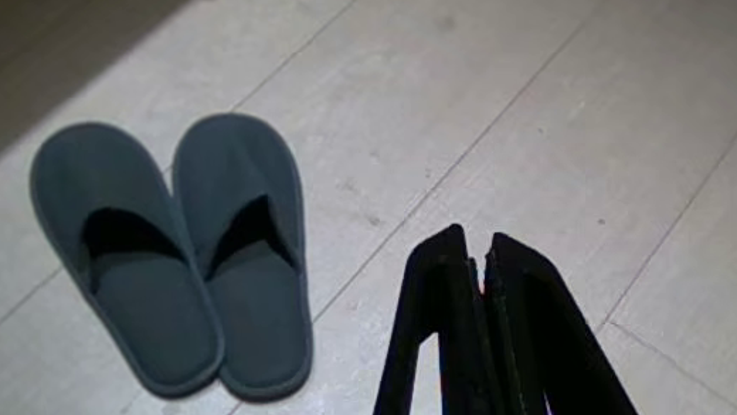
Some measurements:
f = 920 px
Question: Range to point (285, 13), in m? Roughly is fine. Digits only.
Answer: 0.95

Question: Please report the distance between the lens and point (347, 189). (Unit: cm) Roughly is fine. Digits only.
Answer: 85

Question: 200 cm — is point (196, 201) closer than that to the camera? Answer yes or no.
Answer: yes

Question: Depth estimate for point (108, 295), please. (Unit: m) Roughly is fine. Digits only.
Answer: 0.77

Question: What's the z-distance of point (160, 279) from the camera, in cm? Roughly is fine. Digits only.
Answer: 77

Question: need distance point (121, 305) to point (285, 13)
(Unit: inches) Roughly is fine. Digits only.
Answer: 14

